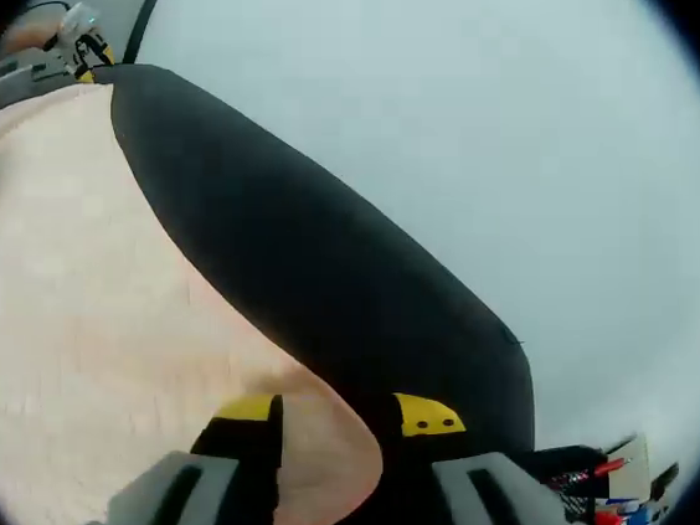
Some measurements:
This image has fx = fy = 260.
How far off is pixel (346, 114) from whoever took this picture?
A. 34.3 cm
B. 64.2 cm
A.
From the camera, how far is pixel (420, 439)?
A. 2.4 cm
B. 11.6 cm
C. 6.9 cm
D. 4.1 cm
C.
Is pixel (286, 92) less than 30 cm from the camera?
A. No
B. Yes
A.
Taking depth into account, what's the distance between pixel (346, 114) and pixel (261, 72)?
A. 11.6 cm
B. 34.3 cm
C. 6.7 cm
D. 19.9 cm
D.
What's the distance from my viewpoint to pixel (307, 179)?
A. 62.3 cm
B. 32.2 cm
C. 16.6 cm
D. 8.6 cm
B.
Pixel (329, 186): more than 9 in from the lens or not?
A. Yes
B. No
A.
